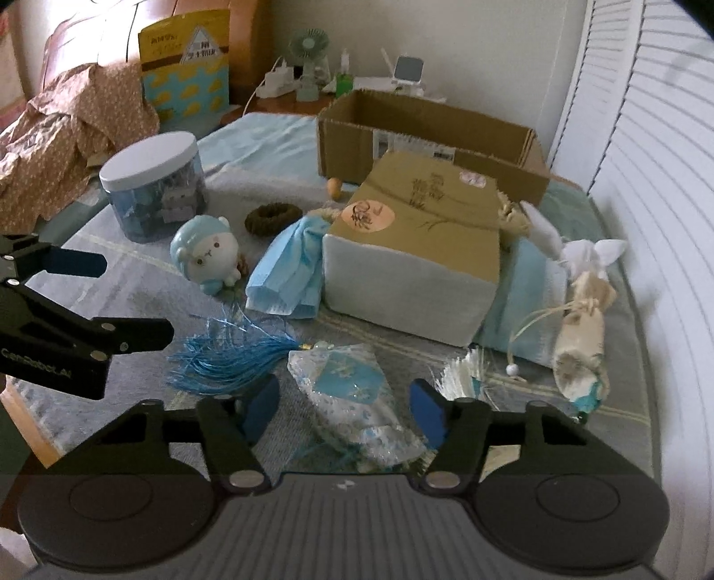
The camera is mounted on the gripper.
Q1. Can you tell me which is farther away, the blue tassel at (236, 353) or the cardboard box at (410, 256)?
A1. blue tassel

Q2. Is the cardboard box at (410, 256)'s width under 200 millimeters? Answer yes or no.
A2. yes

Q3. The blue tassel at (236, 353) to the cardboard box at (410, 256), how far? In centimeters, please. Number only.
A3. 11.3

